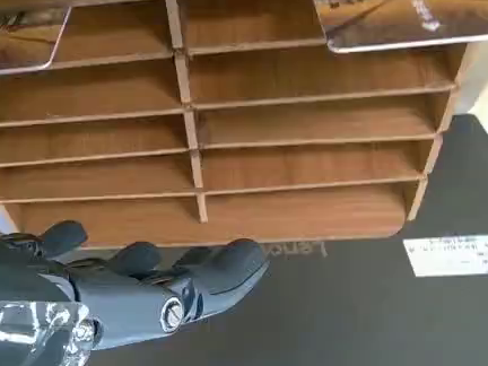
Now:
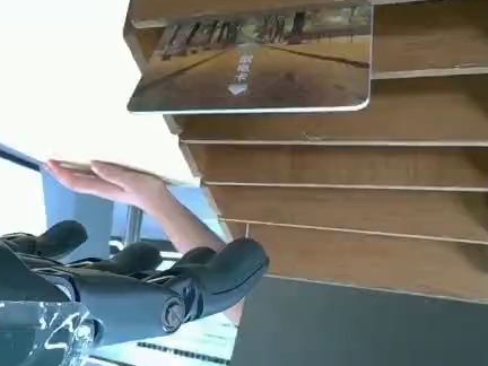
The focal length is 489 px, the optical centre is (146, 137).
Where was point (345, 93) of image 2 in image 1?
[36, 59]
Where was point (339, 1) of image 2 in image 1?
[45, 2]
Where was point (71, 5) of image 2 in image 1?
out of view
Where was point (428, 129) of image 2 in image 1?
[132, 103]
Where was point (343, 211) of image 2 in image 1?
[94, 183]
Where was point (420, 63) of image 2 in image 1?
[113, 52]
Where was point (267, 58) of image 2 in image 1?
out of view
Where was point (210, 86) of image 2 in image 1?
out of view
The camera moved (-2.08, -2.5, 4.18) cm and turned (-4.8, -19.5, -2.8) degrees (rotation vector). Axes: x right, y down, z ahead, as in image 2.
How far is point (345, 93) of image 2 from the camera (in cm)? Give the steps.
Same point in image 1: (36, 59)
Lens distortion: small
Without the rotation = (36, 59) rotated by (4.8, 19.5, 2.8) degrees = (209, 16)
Shift in x = 209 − 345 = -136 px
Pixels from centre = 209 − 146 = 63 px
Depth = (focal length × move right − pixels from centre × move ahead) / shift = (489 × (-2.08) − 63 × 4.18) / (-136) = (-1017.12 − 263.34) / (-136) = -1280.46 / (-136) = 9.4 cm
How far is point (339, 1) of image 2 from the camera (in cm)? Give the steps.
Same point in image 1: (45, 2)
Lens distortion: small
Without the rotation = (45, 2) rotated by (4.8, 19.5, 2.8) degrees = (221, -43)
Shift in x = 221 − 339 = -118 px
Pixels from centre = 221 − 146 = 75 px
Depth = (focal length × move right − pixels from centre × move ahead) / shift = (489 × (-2.08) − 75 × 4.18) / (-118) = (-1017.12 − 313.5) / (-118) = -1330.62 / (-118) = 11.3 cm
